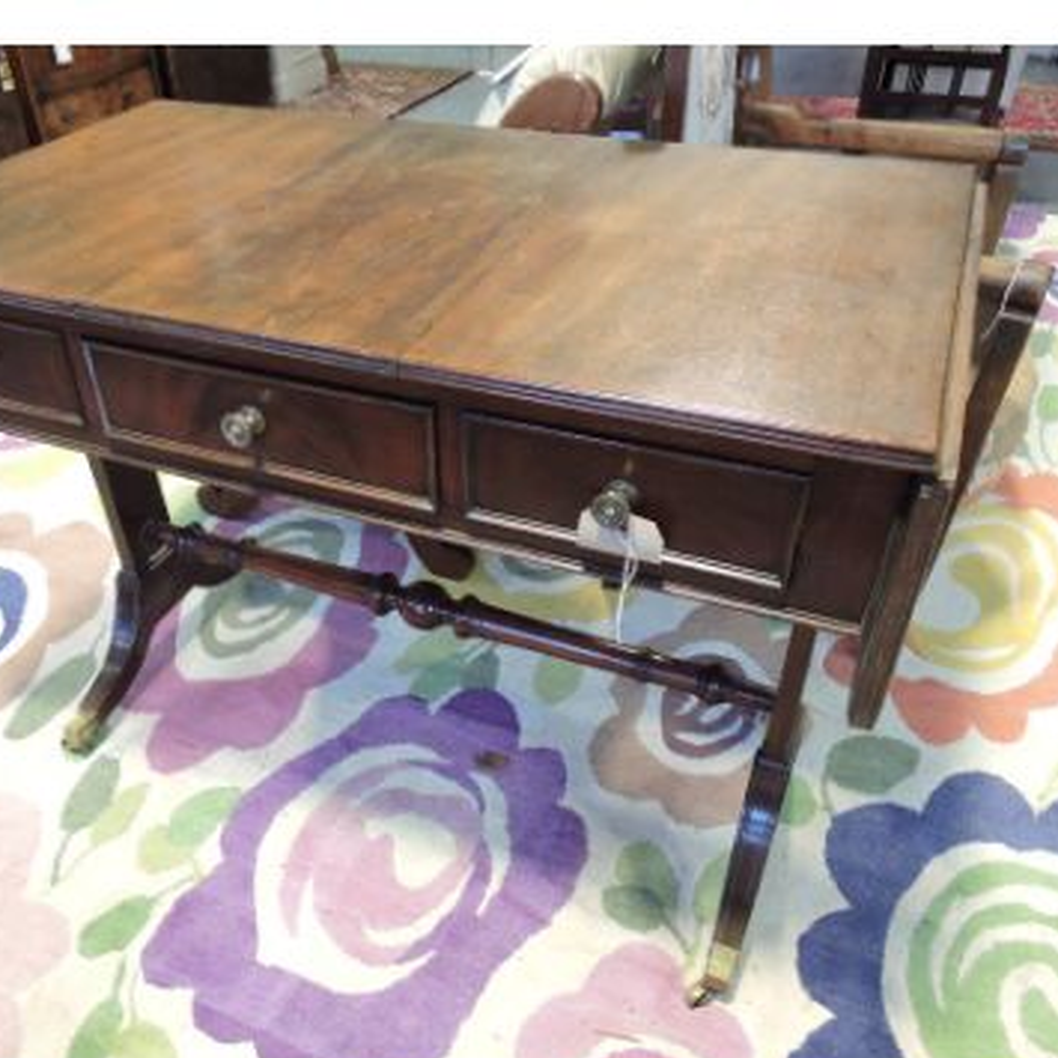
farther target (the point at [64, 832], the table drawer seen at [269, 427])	the point at [64, 832]
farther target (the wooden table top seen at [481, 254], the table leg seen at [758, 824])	the table leg
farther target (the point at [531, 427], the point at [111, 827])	the point at [111, 827]
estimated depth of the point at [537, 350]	0.923 m
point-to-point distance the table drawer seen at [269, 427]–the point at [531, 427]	0.217 m
